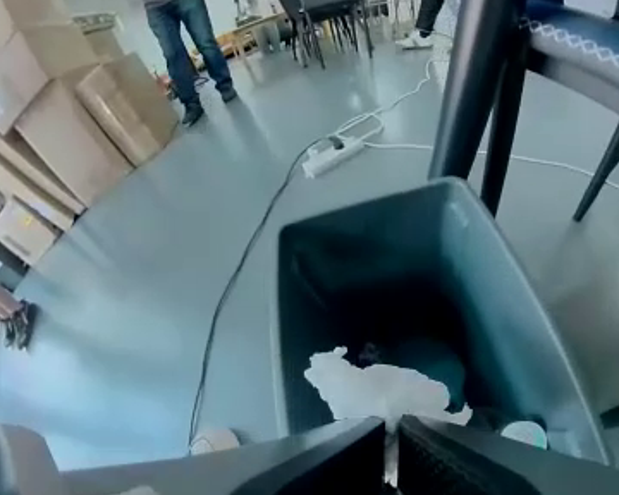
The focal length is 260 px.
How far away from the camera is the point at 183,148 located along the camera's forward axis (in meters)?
1.46

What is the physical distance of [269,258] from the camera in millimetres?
651

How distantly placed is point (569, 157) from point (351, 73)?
1.28 metres

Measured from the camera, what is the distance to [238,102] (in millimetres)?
1712

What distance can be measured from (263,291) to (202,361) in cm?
20.3

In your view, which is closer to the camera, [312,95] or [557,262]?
[557,262]

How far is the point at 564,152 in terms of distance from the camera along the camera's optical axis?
0.54 meters

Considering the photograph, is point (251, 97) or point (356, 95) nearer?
point (356, 95)

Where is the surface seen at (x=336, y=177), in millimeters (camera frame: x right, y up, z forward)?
(71, 201, 761)

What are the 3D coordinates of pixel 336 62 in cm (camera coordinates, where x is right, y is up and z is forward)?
(10.6, 129.4, 170.4)

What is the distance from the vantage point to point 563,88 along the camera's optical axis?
2.636 ft

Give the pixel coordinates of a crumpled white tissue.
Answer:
(367,385)

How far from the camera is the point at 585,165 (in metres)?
0.48

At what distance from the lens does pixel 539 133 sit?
0.63 meters

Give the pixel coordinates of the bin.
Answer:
[525, 318]

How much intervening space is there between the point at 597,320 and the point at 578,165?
0.51 m

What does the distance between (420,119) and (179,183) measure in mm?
999

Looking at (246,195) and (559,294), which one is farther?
(246,195)

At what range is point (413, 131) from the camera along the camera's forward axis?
806 mm
